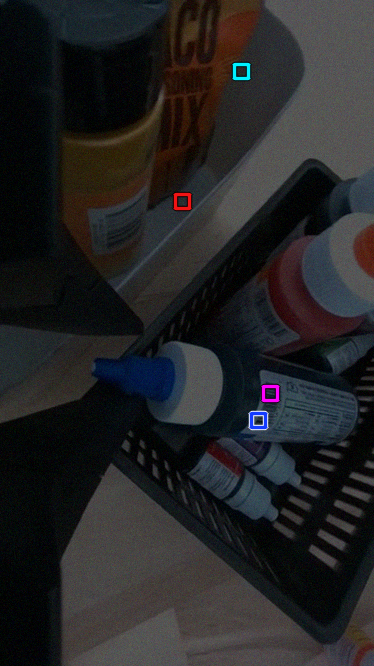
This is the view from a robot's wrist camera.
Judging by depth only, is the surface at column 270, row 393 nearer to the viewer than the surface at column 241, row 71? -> Yep
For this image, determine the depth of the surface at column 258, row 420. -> About 11.7cm
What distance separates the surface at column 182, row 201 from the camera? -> About 19.6cm
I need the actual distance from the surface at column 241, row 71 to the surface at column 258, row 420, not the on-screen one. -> About 15.1cm
